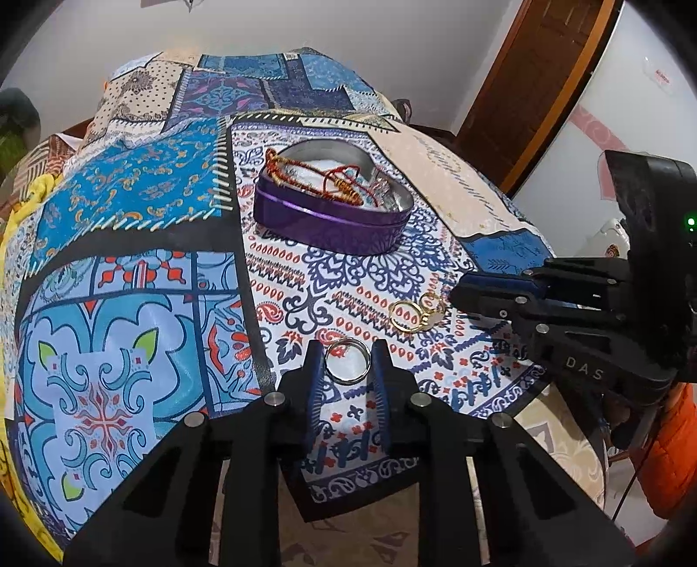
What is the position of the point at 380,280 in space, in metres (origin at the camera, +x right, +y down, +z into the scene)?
(0.019, 0.000, 0.161)

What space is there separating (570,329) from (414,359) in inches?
3.27

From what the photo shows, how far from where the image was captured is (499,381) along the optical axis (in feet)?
0.398

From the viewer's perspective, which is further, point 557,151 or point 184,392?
point 557,151

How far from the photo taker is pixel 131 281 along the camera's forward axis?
0.111 metres

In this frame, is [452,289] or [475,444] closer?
[475,444]

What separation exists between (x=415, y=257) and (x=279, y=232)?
9.2 centimetres

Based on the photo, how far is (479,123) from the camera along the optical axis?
5.431ft

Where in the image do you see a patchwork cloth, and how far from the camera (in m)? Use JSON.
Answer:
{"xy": [130, 271], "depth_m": 0.114}

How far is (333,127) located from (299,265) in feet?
0.736

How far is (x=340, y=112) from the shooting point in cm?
33.7

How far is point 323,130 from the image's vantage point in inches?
10.99

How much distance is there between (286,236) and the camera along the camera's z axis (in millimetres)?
160

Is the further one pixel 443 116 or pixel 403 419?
pixel 443 116

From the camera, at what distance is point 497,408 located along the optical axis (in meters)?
0.109

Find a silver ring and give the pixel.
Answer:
(347, 360)

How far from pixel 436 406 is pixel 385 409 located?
0.017 m

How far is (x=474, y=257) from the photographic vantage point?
0.648 feet

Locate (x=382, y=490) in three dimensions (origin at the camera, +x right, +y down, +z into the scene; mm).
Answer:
(13, 82, 81)
